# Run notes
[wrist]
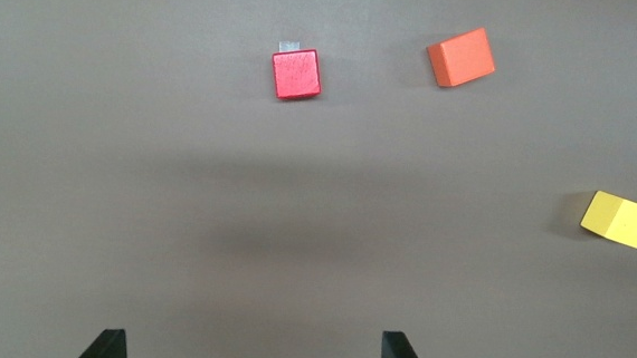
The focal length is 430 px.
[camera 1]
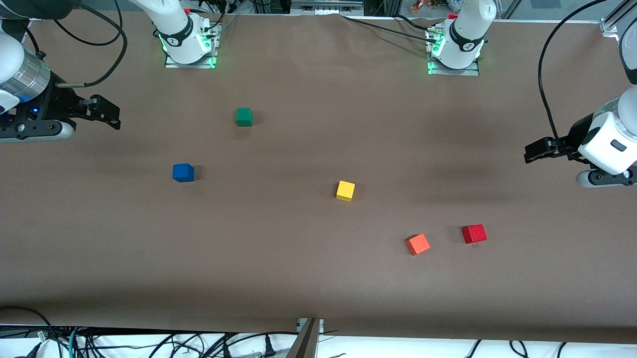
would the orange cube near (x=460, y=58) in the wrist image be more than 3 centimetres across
Yes
